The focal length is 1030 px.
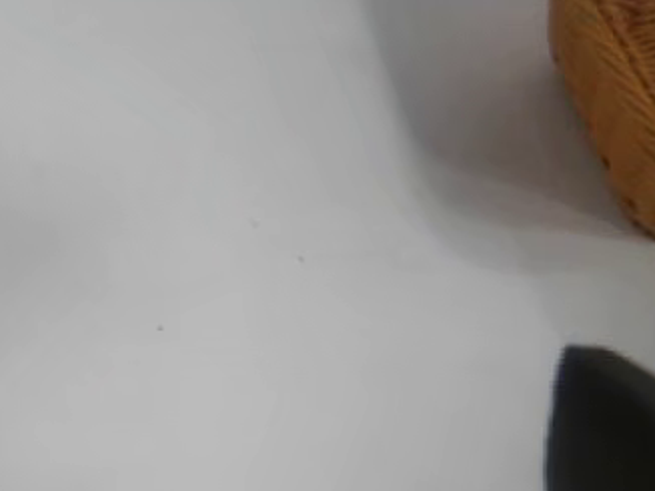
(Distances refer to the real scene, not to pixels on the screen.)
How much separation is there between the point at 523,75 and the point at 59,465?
0.304 m

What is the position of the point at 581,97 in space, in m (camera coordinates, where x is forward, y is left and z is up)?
(0.480, -0.116, 0.068)

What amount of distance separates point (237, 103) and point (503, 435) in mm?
204

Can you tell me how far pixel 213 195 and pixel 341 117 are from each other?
81 mm

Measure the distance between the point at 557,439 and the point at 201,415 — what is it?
0.935ft

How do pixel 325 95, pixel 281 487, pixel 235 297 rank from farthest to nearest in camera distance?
pixel 325 95 > pixel 235 297 > pixel 281 487

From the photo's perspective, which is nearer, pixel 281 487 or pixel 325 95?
pixel 281 487

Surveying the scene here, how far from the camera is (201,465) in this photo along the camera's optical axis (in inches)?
15.14

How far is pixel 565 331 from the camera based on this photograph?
0.441 metres

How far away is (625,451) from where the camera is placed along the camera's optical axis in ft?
0.350

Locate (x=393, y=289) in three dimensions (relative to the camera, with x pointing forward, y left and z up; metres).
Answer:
(0.444, -0.028, -0.019)

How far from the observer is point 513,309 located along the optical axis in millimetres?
444

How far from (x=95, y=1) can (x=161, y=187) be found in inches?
5.28

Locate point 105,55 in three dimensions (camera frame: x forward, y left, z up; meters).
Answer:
(0.512, 0.112, 0.096)

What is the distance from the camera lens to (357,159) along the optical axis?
1.599 feet

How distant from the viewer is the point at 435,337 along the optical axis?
0.431 m

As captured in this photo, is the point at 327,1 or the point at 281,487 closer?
the point at 281,487

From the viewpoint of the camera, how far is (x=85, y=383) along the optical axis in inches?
15.72

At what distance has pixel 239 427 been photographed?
396 mm

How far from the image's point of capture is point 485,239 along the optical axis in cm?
46.7

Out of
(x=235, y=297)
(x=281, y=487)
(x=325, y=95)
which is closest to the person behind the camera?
(x=281, y=487)

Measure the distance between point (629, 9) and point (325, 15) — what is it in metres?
0.157

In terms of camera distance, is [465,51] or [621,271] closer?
[621,271]
